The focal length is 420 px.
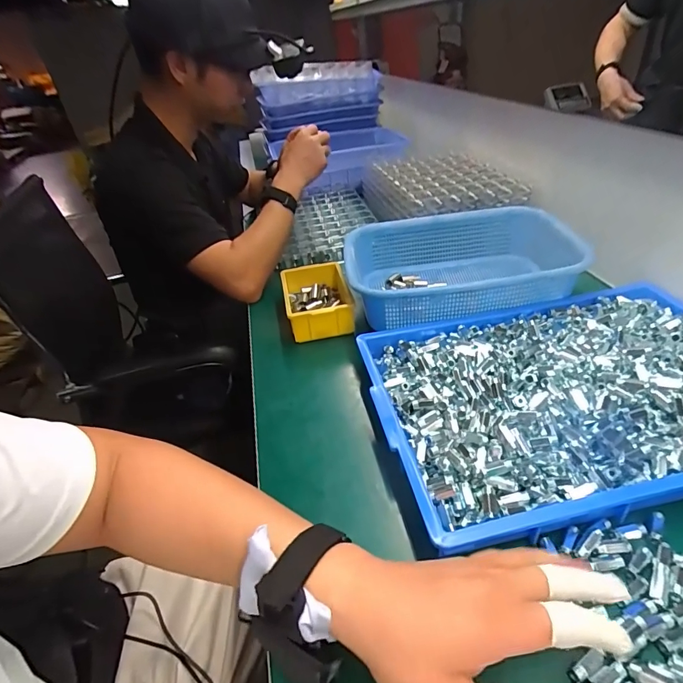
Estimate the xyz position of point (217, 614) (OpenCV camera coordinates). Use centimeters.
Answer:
(-13.7, 30.1, 46.6)

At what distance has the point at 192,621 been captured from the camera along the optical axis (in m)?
0.460

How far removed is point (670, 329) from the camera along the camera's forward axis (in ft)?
1.686

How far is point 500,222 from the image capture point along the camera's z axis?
2.390 feet

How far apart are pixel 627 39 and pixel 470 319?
1.478 metres

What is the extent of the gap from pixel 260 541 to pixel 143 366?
68.2 cm

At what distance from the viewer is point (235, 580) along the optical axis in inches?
12.21

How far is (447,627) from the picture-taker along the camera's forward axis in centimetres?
23.8

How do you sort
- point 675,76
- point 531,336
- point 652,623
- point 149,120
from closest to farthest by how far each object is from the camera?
1. point 652,623
2. point 531,336
3. point 149,120
4. point 675,76

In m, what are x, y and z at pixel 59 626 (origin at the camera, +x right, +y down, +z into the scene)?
(-0.246, 0.248, 0.368)

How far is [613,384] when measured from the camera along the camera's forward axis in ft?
1.398

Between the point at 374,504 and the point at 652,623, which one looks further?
the point at 374,504

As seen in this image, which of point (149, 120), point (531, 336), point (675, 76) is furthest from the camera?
point (675, 76)

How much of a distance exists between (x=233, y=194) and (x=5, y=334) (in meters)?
1.276

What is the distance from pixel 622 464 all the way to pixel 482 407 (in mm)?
126

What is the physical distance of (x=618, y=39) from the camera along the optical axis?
54.55 inches

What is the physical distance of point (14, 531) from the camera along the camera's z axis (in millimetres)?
253

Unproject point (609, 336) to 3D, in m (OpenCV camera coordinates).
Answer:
(0.318, -0.006, 0.502)

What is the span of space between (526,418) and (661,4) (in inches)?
61.32

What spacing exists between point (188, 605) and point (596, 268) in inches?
30.94

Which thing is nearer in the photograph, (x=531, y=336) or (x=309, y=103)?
(x=531, y=336)

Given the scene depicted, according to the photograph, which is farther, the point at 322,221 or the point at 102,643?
the point at 322,221

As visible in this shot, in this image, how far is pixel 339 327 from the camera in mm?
619
